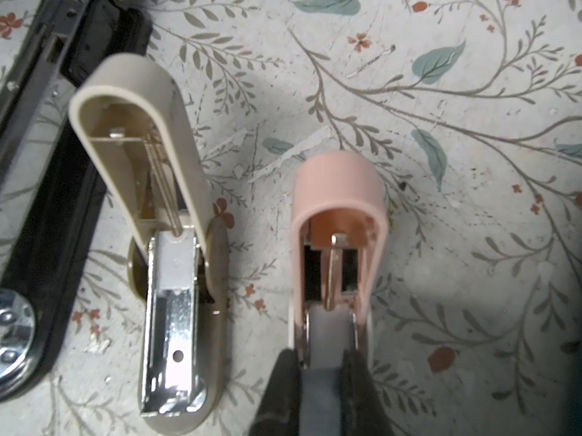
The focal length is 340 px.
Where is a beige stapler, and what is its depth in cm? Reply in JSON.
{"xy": [128, 115], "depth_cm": 8.3}
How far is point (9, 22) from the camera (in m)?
0.16
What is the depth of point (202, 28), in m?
0.17
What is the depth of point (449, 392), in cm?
12.6
